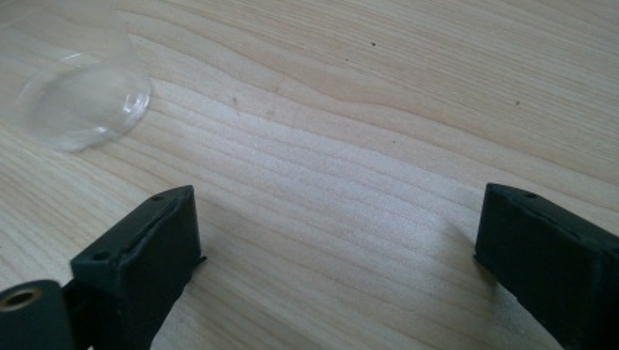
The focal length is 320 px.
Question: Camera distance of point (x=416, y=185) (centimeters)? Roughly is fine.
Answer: Depth: 11 centimeters.

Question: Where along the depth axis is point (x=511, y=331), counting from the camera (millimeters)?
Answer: Close to 90 millimeters.

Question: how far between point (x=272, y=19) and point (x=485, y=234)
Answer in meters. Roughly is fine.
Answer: 0.13 meters

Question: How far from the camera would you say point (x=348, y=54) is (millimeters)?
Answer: Depth: 141 millimeters.

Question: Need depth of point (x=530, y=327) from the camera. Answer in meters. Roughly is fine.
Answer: Somewhere near 0.09 meters.

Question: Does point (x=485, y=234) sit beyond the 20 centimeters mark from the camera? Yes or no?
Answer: No

